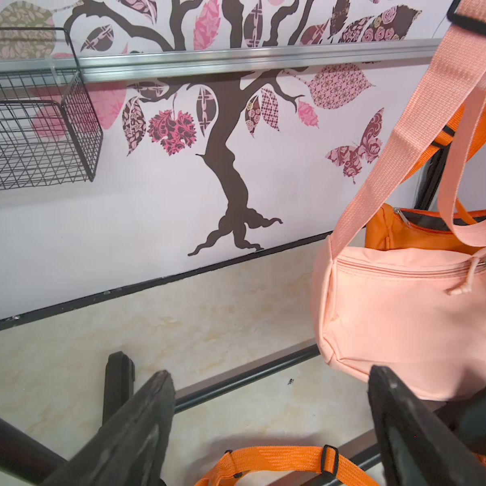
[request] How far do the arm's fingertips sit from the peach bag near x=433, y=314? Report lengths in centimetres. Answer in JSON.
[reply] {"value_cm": 26.6}
